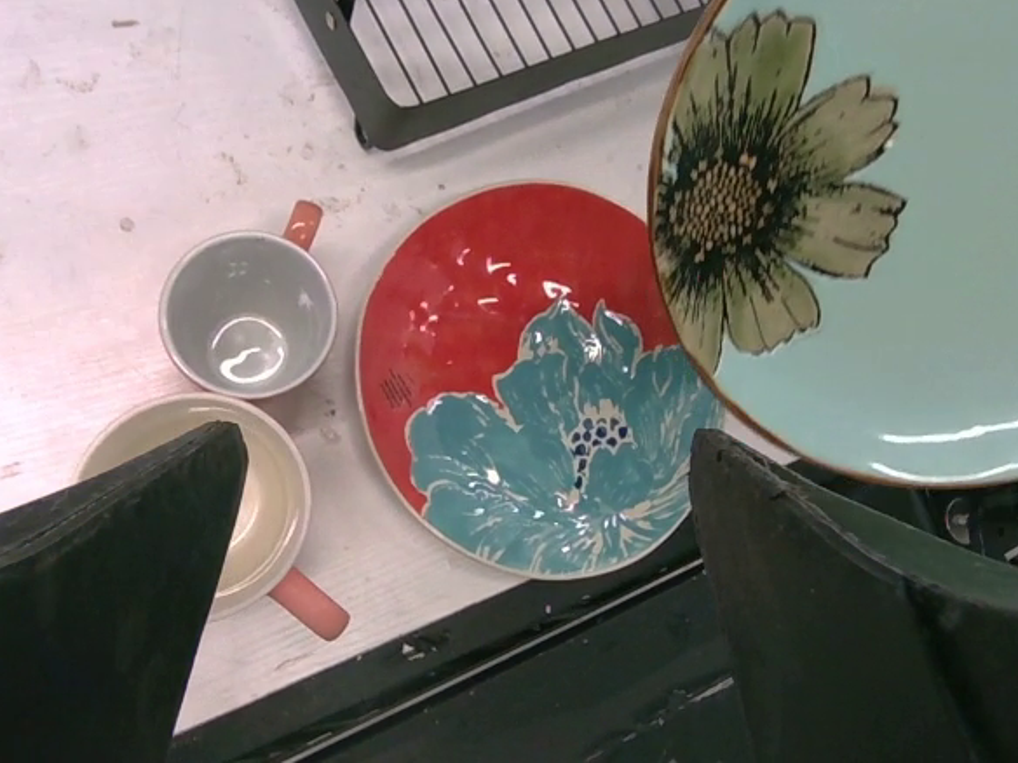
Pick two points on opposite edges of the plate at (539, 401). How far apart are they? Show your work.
Actual size ≈ 21.0 cm
Opposite edges: (452, 205), (608, 570)
Apparent size = √((608 − 452)² + (570 − 205)²) = 397 px
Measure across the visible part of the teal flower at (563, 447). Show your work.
Actual size ≈ 12.1 cm
Opposite edges: (504, 373), (646, 550)
Apparent size = √((646 − 504)² + (550 − 373)²) = 227 px
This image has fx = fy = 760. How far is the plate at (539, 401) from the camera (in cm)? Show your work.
Distance from the camera = focal length × actual size / apparent size = 760 × 21.0 / 397 = 40.2 cm
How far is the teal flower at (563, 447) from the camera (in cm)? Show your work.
Distance from the camera = focal length × actual size / apparent size = 760 × 12.1 / 227 = 40.5 cm
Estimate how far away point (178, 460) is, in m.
0.119
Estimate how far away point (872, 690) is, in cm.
7.7
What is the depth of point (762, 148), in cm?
20.9
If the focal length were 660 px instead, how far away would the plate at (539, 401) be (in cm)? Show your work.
Distance from the camera = focal length × actual size / apparent size = 660 × 21.0 / 397 = 34.9 cm
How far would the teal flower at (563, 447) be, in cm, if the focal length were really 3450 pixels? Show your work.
Distance from the camera = focal length × actual size / apparent size = 3450 × 12.1 / 227 = 183.9 cm
